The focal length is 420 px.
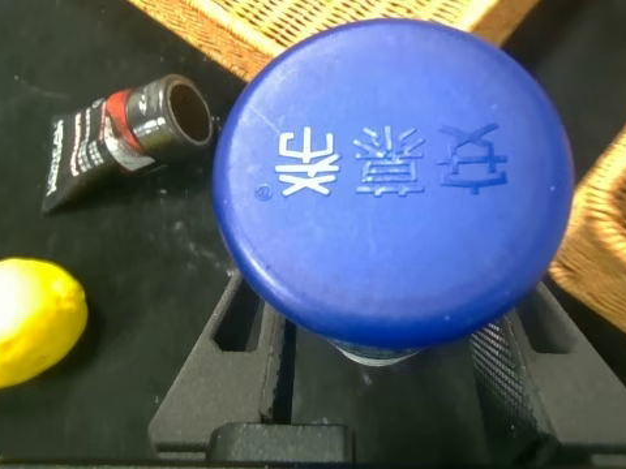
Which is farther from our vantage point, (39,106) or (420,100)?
(39,106)

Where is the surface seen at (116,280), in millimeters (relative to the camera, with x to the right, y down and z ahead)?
(-124, 29, 277)

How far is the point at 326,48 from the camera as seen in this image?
0.253 feet

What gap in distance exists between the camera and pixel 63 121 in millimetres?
307

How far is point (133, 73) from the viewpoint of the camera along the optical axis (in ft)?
1.07

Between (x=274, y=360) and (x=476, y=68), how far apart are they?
0.213ft

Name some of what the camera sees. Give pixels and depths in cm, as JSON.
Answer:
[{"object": "big blue cap", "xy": [395, 183], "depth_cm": 6.8}]

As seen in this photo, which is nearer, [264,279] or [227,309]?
[264,279]

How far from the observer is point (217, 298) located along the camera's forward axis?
259 millimetres

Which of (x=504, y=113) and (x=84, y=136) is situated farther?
(x=84, y=136)

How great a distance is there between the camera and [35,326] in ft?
0.76

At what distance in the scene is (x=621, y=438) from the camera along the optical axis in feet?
0.20

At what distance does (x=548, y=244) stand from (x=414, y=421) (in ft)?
0.60

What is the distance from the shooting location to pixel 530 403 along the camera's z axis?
7.1 cm

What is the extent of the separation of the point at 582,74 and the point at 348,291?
0.880ft

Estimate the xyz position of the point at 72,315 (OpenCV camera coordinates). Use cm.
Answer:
(-13.5, 4.6, 24.7)

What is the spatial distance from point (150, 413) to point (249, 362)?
0.20 meters

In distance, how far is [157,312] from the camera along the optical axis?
26.5 centimetres
